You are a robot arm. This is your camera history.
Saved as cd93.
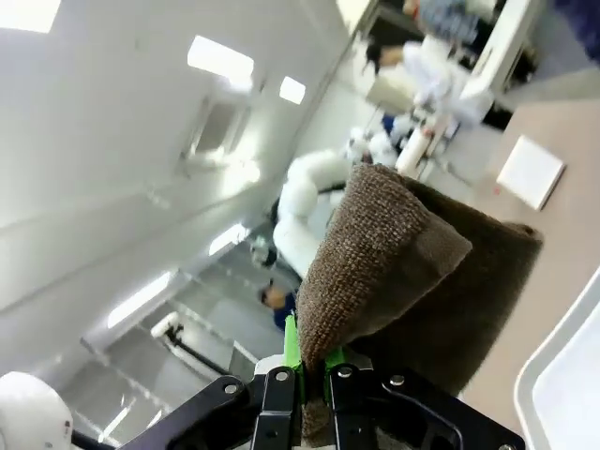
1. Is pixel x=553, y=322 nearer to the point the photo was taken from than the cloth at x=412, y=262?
no
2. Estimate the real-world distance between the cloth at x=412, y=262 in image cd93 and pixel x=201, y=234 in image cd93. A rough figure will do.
408 centimetres
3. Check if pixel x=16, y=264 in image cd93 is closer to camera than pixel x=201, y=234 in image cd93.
yes
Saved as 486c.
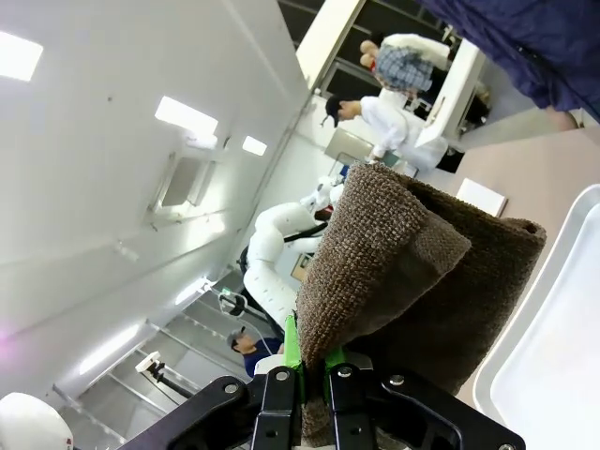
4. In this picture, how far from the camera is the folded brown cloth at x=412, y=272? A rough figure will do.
10 centimetres
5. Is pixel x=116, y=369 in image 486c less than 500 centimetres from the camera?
yes
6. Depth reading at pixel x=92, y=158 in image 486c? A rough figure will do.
182 centimetres
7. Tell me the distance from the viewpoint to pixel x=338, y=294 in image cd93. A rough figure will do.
11 centimetres
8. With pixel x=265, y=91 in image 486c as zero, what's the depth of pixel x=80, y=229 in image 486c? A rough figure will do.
-193 centimetres
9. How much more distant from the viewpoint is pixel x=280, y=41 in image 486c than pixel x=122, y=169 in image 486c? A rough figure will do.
139 centimetres
